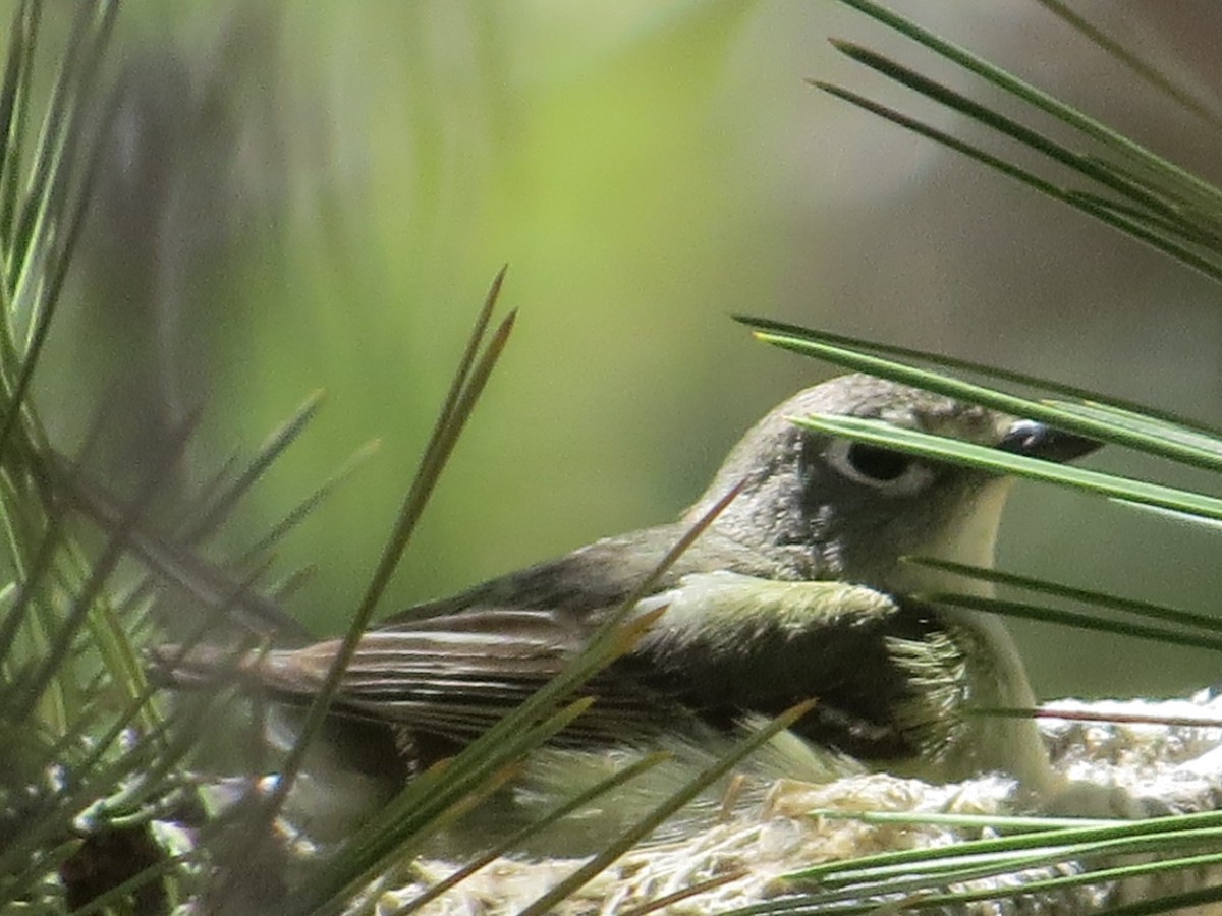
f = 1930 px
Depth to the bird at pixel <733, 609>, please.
0.238 meters
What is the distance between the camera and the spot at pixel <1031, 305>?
0.318 meters
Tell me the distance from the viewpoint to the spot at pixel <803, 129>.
0.305 meters
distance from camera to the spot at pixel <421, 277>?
0.263 meters
